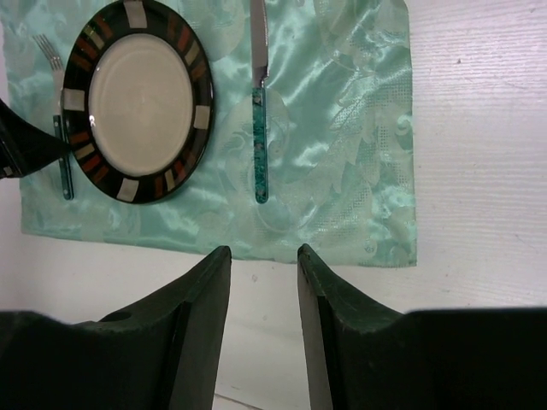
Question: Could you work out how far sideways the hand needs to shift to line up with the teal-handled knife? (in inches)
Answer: 0.3 inches to the left

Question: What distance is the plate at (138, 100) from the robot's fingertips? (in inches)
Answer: 12.7 inches

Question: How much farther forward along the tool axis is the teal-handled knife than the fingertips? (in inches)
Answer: 10.3 inches

